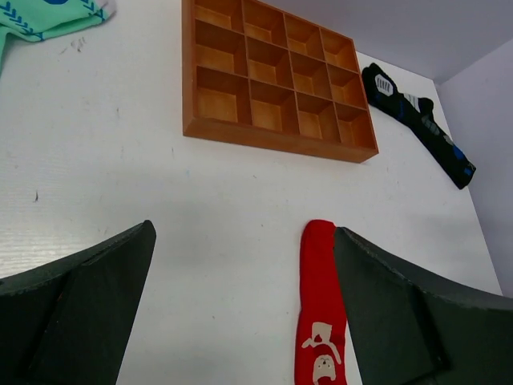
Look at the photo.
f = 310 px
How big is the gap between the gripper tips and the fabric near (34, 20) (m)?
about 0.420 meters

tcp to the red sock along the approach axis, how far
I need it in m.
about 0.056 meters

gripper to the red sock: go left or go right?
right

